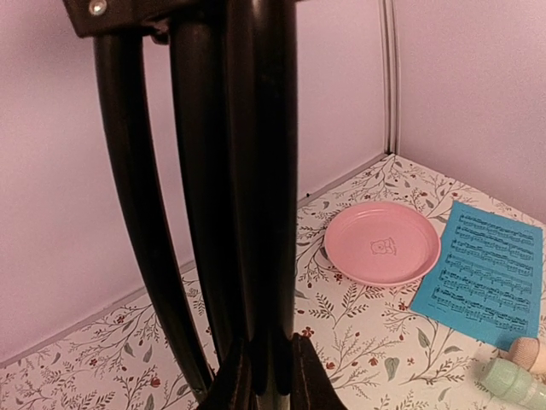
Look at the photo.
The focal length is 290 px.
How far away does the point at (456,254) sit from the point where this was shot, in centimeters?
About 42.1 centimeters.
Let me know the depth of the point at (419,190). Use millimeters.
About 578 millimeters.
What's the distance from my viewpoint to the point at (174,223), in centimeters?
About 49.0 centimeters.
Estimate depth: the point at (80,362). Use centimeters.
About 35.9 centimeters.
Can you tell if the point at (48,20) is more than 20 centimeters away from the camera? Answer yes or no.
Yes.
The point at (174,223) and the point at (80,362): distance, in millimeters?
About 301 millimeters.
